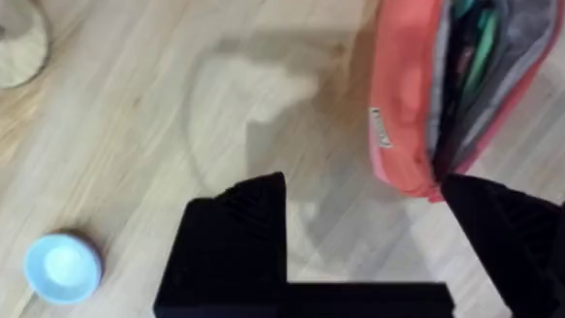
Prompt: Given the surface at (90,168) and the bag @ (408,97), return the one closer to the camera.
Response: The bag @ (408,97), it seems.

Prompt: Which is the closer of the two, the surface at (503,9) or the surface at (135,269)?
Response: Should be the surface at (503,9).

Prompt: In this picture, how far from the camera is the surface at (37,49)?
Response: About 344 mm.

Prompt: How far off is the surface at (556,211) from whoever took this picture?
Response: 162 mm, roughly.

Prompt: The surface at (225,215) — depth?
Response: Looks like 153 mm.

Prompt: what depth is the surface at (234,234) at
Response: 141 mm from the camera.

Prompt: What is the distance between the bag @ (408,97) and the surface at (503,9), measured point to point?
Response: My estimate is 104 mm.

